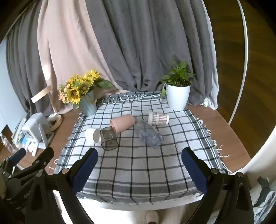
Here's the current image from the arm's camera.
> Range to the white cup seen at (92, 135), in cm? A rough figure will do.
Somewhere near 42 centimetres.
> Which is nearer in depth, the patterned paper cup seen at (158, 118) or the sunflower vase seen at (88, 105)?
The patterned paper cup.
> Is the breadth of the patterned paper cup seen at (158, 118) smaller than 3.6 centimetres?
no
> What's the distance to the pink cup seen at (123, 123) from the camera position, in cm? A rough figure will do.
47 centimetres or so.
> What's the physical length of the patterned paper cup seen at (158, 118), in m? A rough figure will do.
Maybe 0.09 metres.
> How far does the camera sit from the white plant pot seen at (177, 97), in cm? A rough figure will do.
Looks like 53 centimetres.
